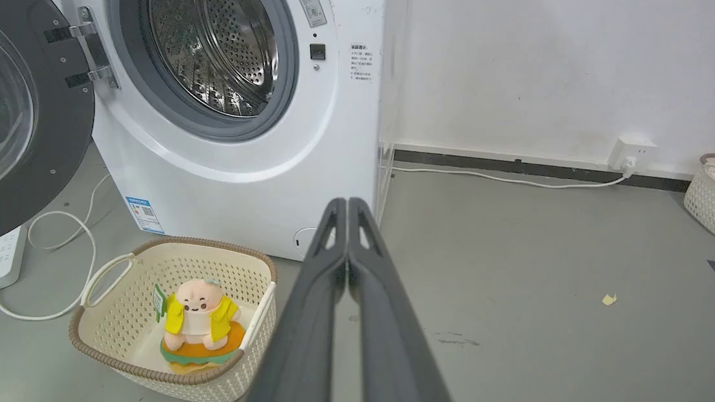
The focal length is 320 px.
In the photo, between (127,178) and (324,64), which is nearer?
(324,64)

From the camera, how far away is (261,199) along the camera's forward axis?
2.029ft

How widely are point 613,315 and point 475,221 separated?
13.68 inches

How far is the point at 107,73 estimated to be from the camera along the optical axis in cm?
53.0

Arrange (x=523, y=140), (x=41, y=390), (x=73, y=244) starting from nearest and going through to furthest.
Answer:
(x=41, y=390), (x=73, y=244), (x=523, y=140)

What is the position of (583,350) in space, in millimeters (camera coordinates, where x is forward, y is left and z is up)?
(601, -416, -277)

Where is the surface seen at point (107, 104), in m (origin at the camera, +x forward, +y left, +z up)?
(0.569, 0.486, 0.187)

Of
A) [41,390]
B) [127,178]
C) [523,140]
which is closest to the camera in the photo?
[41,390]

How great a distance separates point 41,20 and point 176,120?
9.34 inches

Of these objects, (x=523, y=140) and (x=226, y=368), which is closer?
(x=226, y=368)

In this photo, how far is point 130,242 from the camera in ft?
2.59

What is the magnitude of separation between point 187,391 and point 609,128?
3.864 ft

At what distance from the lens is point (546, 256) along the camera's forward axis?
0.78m

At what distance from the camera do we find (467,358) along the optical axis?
0.59 metres

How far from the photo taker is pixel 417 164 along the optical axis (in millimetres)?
1102

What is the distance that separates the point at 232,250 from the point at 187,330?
0.15m

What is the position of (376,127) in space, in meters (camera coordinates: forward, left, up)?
(0.477, -0.028, 0.112)

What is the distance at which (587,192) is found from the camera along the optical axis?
0.98 meters

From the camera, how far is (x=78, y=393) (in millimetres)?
508

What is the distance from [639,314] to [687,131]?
591 mm

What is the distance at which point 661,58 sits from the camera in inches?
31.06

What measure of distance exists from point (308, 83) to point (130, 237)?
68.9cm

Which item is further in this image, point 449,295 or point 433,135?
point 433,135
